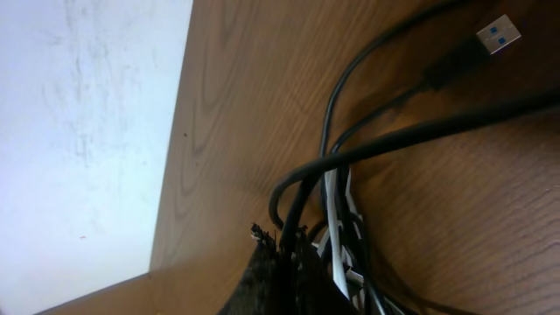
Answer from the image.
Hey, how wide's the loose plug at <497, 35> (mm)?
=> Just about 15 mm.
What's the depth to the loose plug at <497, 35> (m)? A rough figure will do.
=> Depth: 0.13 m.
